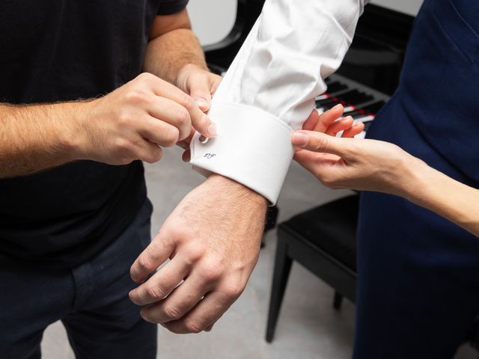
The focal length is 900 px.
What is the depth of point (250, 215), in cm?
123.2
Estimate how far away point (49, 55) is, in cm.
123.8
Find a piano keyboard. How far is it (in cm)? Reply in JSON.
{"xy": [352, 100], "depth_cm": 198.3}
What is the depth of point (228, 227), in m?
1.210
